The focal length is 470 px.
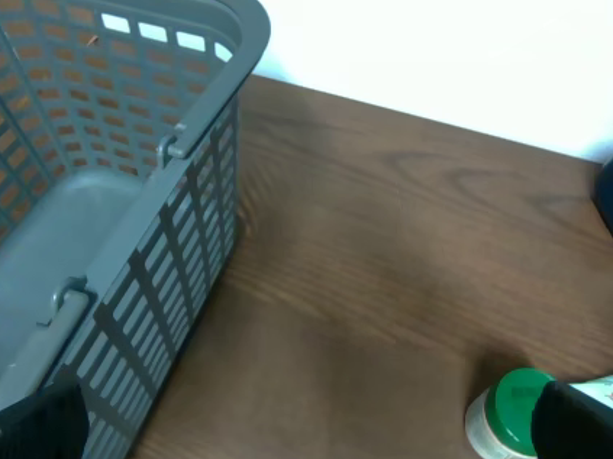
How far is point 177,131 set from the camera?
0.258m

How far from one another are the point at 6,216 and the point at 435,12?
53.3cm

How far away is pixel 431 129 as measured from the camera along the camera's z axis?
669 mm

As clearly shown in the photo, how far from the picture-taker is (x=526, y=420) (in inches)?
14.45

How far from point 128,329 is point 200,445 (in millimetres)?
191

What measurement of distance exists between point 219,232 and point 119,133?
0.557ft

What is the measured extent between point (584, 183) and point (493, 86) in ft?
0.582

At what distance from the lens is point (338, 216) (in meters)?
0.577

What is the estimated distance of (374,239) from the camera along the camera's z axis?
560 millimetres

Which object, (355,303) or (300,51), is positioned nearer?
(355,303)

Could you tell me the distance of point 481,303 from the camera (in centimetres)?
51.7

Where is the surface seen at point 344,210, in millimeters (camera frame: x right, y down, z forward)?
(46, -23, 582)

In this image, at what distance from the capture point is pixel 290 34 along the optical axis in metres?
0.653

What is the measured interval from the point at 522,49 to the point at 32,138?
0.560m

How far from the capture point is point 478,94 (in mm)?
629

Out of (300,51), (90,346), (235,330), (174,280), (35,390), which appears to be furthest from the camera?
(300,51)

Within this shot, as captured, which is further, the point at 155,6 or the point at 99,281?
the point at 155,6

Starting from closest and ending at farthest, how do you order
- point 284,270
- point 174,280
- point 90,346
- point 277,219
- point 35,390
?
1. point 35,390
2. point 90,346
3. point 174,280
4. point 284,270
5. point 277,219

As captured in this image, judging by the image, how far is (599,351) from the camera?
0.490 meters

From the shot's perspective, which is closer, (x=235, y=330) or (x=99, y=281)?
(x=99, y=281)

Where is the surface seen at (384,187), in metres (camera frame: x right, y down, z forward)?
(0.100, -0.054, 0.605)

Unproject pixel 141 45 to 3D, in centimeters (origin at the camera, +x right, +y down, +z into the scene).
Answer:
(-13.8, -15.4, 39.6)

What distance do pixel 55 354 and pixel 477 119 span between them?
616 millimetres
